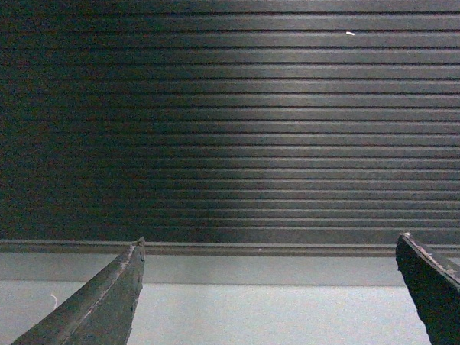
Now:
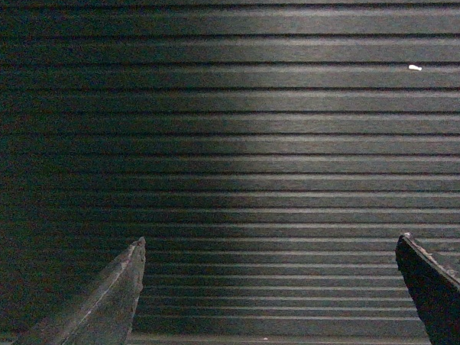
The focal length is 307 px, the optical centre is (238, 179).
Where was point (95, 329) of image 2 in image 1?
on the gripper
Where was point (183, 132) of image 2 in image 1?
[204, 89]
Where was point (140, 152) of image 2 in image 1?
[175, 104]
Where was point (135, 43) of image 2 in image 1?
[176, 29]
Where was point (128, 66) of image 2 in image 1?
[171, 44]
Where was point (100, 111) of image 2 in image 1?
[150, 74]
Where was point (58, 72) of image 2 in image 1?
[125, 48]
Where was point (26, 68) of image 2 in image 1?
[104, 45]
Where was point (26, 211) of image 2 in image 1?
[91, 151]
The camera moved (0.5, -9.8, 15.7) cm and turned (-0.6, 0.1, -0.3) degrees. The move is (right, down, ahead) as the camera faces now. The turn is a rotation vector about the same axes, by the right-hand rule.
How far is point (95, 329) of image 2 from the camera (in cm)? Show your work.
In image 1: it moves with the camera, so can't triangulate
Depth ≈ 7.2 cm
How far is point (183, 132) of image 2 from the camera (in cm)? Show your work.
In image 1: (204, 89)
Lens distortion: small
Without the rotation = (204, 89) rotated by (0.6, -0.1, 0.3) degrees = (204, 85)
Shift in y = 85 - 132 = -47 px
Pixels from centre = 85 - 179 = -94 px
Depth = (focal length × move down - pixels from centre × move ahead) / shift = (307 × (-9.8) - (-94) × 15.7) / (-47) = (-3008.6 - (-1475.8)) / (-47) = -1532.8 / (-47) = 32.6 cm
